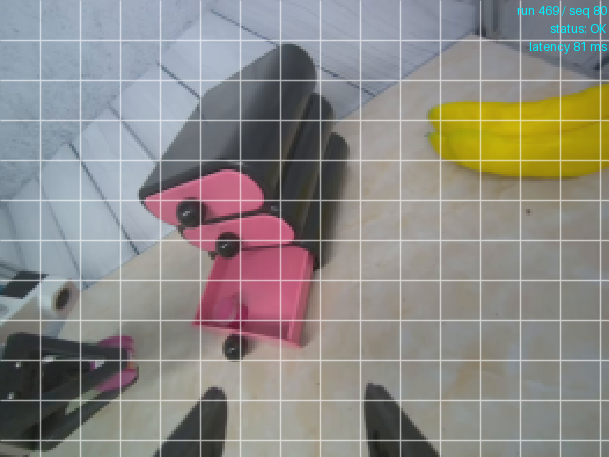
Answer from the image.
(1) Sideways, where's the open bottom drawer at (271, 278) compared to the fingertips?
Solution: Left 36 mm
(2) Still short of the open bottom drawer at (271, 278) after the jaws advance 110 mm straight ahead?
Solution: Yes
